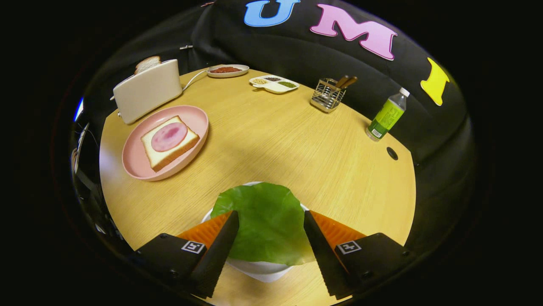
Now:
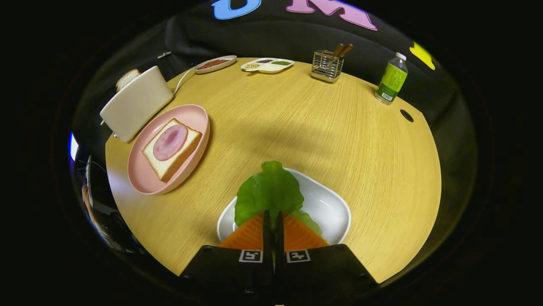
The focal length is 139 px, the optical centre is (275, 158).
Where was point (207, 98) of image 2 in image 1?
[212, 104]
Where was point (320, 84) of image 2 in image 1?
[316, 113]
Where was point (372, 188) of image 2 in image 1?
[338, 212]
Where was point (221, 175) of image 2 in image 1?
[207, 178]
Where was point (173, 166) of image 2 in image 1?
[166, 159]
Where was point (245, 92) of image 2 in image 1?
[247, 107]
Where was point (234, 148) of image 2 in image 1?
[224, 156]
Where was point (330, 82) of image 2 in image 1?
[325, 112]
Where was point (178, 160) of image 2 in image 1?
[173, 155]
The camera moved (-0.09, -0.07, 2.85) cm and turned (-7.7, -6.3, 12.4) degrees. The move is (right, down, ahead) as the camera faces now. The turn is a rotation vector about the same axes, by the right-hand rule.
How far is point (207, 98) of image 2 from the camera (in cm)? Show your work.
Match in image 1: (212, 104)
Lens distortion: too large to triangulate
Estimated depth: about 29.4 cm
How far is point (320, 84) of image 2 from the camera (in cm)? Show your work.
Match in image 1: (316, 113)
Lens distortion: too large to triangulate
Estimated depth: about 30.0 cm
